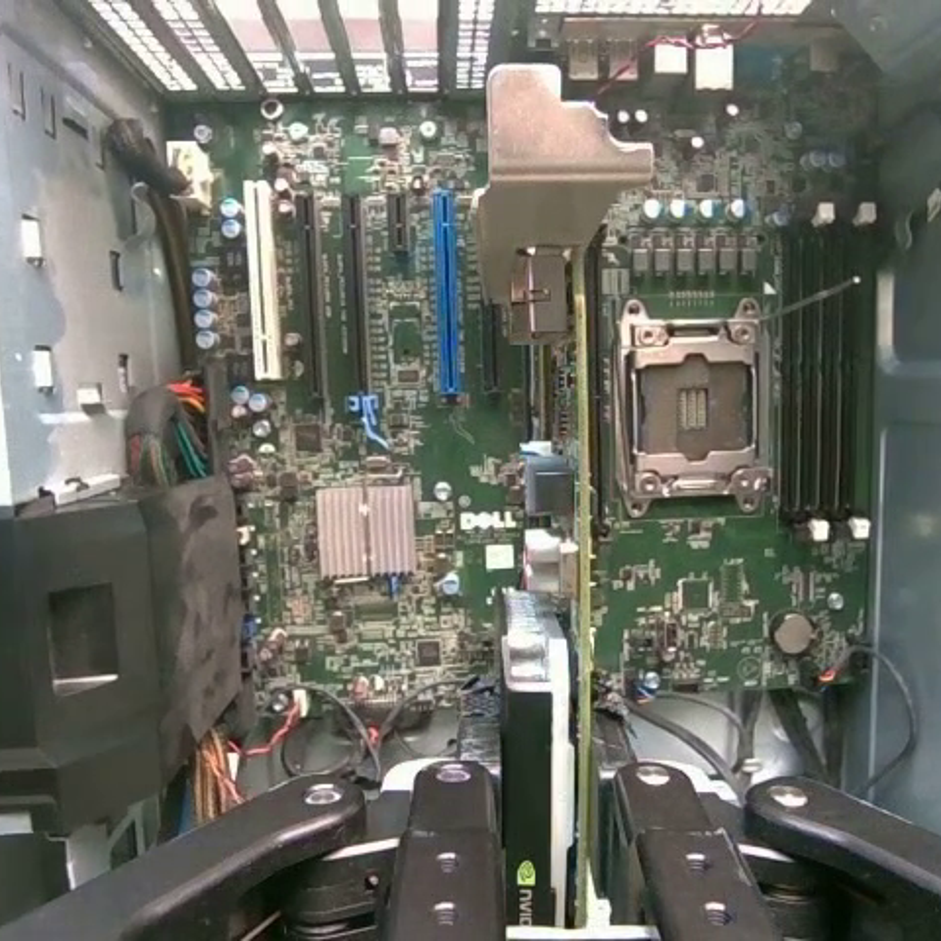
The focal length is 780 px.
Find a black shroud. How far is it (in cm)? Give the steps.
Position in the image: (63, 628)
Edges: (59, 508), (59, 832)
Size in the image = 832 − 508 = 324 px
True size ≈ 9.9 cm
Depth = focal length × true size ÷ size in the image = 780 × 9.9 ÷ 324 = 23.8 cm
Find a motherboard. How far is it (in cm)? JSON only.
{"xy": [389, 451], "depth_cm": 36.2}
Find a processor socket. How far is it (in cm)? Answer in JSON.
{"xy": [691, 402], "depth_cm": 36.8}
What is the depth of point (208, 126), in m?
0.341
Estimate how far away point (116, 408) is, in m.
0.284
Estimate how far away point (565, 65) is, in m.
0.338
